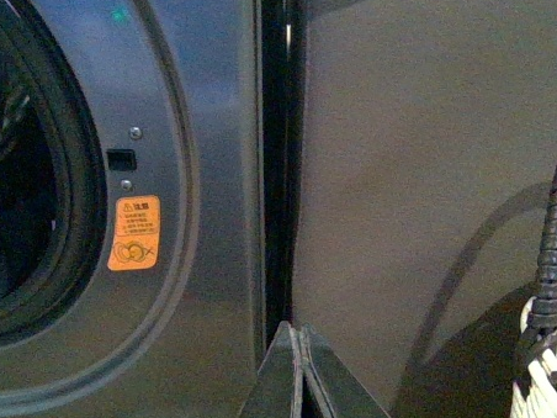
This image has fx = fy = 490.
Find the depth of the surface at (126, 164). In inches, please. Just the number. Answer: 12.3
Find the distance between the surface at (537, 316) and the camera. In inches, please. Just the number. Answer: 8.8
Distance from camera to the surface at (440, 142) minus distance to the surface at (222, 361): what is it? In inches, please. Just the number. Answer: -2.9
